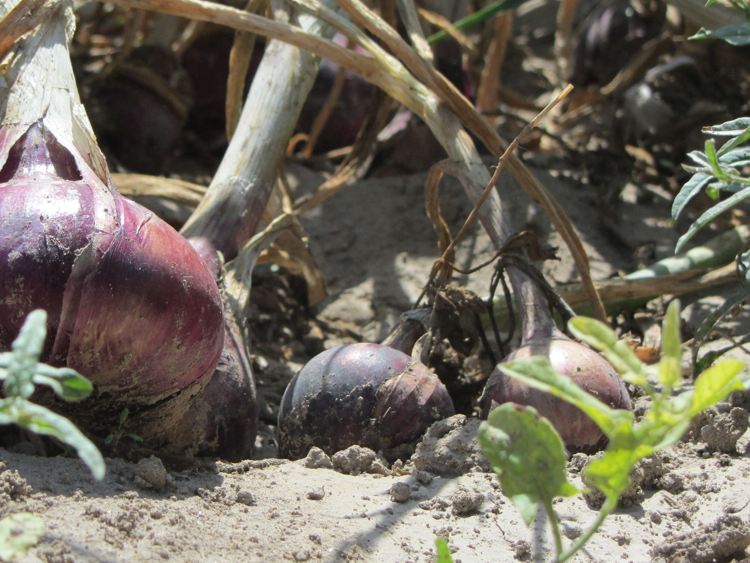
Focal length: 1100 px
the onion bulb located at 359,401 depth (from camera) (inches):
12.3
the onion neck located at 493,221 distance from the yellow-green leaf located at 525,457 (inches):
5.9
the green leaf located at 41,375 vs the large purple onion located at 61,273 farther:
large purple onion
est. distance the onion bulb located at 359,401 to the large purple onion located at 61,273 (inches):
3.8
the yellow-green leaf located at 525,457 or pixel 5,318 nearer camera:
yellow-green leaf located at 525,457
depth to the onion neck located at 493,221 (inches):
14.1
